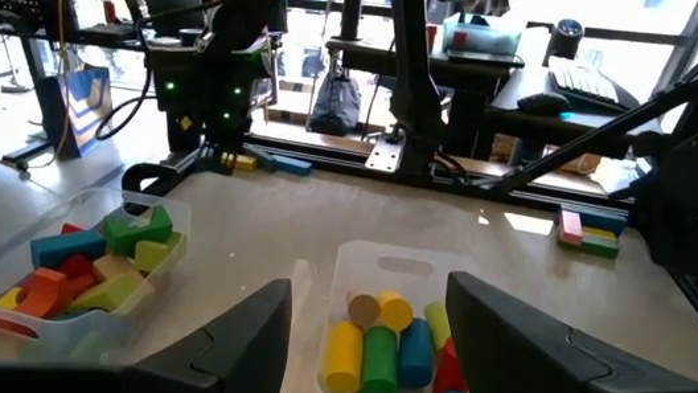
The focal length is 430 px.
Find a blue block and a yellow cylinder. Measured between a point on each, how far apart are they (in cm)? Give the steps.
Blue block: at (82, 242), depth ≈ 42.0 cm
Yellow cylinder: at (344, 355), depth ≈ 36.8 cm
Offset across the image ≈ 27.1 cm
Depth offset = 42.0 - 36.8 = 5.2 cm
Straight-line distance = sqrt(offset across the image^2 + depth offset^2) = sqrt(27.1^2 + 5.2^2) = 27.6 cm
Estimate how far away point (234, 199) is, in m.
0.65
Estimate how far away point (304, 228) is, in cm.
60.1
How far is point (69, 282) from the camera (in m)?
0.40
